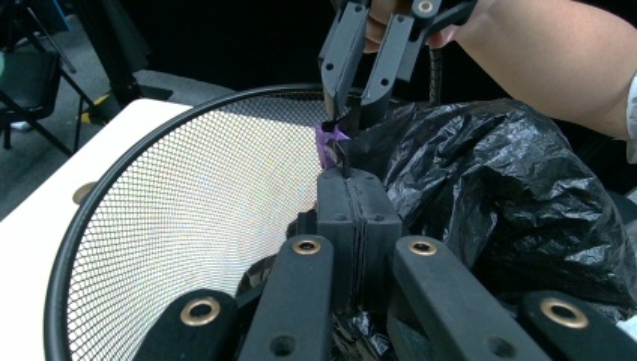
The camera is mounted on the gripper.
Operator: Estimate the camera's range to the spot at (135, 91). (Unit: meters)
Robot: 1.664m
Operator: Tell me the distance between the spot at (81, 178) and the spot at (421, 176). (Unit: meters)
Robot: 0.594m
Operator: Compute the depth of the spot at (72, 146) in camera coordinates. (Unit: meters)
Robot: 1.482m
